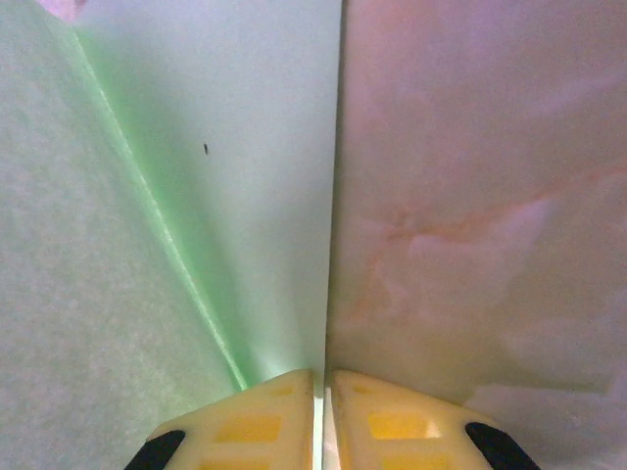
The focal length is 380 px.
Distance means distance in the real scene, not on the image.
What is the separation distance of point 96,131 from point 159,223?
2.9 cm

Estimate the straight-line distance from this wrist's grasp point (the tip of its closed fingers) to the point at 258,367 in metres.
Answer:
0.03

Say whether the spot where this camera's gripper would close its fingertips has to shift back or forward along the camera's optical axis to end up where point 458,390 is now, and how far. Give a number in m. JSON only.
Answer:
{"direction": "back", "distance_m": 0.025}

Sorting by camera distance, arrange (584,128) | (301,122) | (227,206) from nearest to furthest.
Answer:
(584,128) < (301,122) < (227,206)

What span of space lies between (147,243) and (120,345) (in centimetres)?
2.8

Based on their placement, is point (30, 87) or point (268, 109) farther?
point (30, 87)

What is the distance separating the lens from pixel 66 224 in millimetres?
96

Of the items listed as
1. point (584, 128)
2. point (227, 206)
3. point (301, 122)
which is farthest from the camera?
point (227, 206)

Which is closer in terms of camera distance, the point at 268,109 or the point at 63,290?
the point at 268,109

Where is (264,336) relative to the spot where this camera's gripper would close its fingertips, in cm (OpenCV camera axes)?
(-1.5, -1.0, 0.7)

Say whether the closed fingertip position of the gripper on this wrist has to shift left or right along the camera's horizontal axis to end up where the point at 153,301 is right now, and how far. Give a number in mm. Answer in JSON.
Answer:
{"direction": "left", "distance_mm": 47}

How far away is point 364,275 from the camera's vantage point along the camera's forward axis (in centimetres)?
6.9

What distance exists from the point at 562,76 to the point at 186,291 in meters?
0.10

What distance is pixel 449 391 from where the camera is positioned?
0.07 m

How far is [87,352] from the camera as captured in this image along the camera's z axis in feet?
0.31

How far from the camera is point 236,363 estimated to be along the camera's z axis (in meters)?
0.12

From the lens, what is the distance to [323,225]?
6.9cm

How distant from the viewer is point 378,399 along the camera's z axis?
73mm

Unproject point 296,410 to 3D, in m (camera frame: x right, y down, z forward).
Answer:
(-0.004, 0.032, 0.069)

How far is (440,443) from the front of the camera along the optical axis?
0.06m

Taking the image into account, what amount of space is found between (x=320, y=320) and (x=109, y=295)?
0.06 m

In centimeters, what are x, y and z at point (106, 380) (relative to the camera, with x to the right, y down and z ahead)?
(-5.3, 3.6, 9.5)

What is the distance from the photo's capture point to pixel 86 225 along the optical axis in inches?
3.90

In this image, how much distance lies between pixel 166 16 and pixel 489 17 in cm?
5.8

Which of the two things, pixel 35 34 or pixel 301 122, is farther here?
pixel 35 34

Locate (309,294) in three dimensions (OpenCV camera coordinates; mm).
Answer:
(-1, 12, 80)

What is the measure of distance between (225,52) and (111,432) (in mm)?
93
